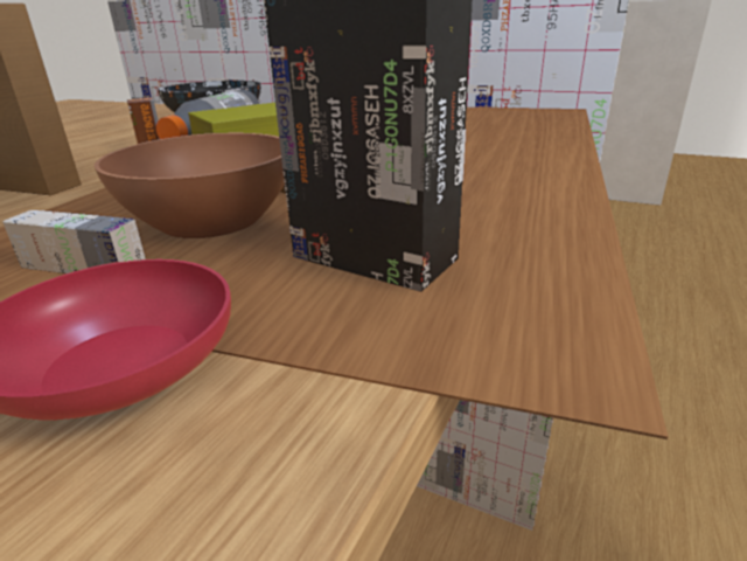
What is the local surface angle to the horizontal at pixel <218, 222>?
roughly 50°
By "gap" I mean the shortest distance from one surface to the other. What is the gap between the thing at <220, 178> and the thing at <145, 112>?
roughly 19 centimeters
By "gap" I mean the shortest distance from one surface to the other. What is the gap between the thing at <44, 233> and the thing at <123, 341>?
roughly 3 centimeters
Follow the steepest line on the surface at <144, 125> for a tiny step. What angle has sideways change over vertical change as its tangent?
roughly 0°
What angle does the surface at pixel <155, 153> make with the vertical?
roughly 15°
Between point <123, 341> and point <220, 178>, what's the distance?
roughly 11 centimeters
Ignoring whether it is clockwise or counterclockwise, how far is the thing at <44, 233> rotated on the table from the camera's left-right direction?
roughly 16°
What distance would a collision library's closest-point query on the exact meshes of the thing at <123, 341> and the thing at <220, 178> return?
roughly 6 centimeters
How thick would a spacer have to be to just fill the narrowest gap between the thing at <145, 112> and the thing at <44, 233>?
roughly 27 centimeters
